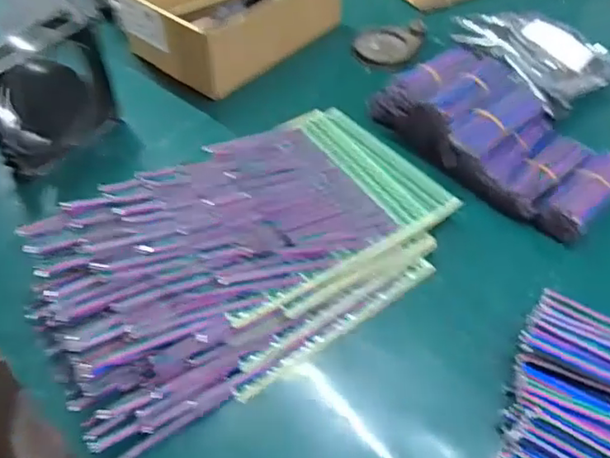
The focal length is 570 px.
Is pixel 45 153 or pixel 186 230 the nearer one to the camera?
pixel 186 230

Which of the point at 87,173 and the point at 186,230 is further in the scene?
the point at 87,173

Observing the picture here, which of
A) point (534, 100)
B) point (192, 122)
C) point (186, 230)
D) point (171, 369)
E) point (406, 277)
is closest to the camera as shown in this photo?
point (171, 369)

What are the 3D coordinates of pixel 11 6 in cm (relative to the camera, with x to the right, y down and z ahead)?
(-38.9, -29.5, 74.2)

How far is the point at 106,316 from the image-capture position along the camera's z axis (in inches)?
15.76

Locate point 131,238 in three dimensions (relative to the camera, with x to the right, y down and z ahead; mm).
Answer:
(-129, 7, 428)

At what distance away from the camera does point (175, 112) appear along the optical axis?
60.9 cm

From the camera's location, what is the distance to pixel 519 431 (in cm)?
38.9

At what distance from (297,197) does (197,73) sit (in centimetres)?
22.0

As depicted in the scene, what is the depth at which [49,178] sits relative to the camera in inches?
21.58

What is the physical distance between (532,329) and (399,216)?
0.132m

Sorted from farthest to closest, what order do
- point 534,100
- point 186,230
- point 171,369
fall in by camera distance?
point 534,100
point 186,230
point 171,369

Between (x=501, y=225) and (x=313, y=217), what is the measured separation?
17.9cm

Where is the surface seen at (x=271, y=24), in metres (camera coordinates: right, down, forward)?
(-0.037, -0.220, 0.604)

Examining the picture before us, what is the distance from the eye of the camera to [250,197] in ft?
1.544

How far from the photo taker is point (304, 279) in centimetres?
43.7

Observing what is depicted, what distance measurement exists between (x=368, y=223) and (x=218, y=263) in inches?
5.12

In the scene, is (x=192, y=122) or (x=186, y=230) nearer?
(x=186, y=230)

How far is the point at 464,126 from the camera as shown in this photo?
1.686 ft

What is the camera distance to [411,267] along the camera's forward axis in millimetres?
488

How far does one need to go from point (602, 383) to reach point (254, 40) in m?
0.444

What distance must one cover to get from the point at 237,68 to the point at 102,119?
14.7 centimetres

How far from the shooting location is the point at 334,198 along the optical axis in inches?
19.19
